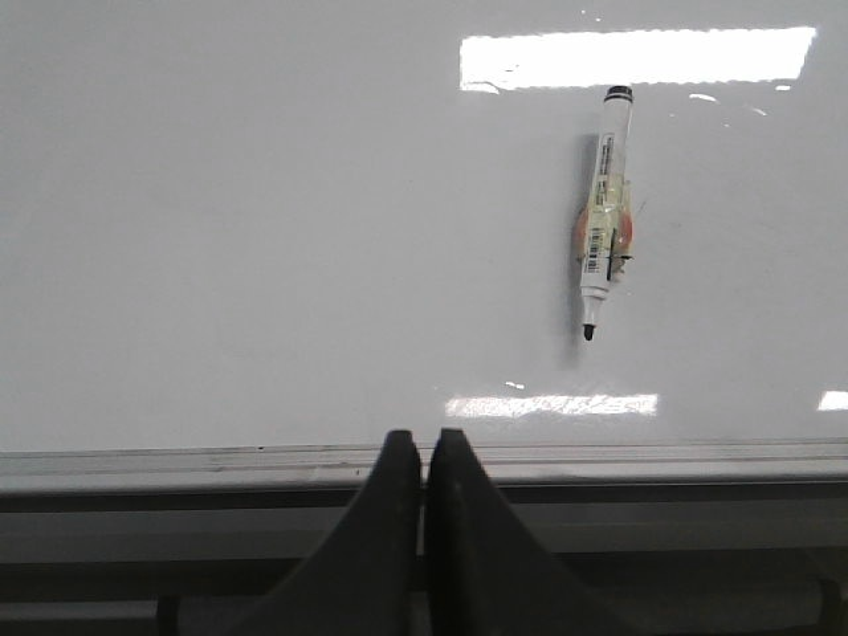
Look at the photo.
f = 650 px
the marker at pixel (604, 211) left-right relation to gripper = right
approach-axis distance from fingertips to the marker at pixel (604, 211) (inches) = 9
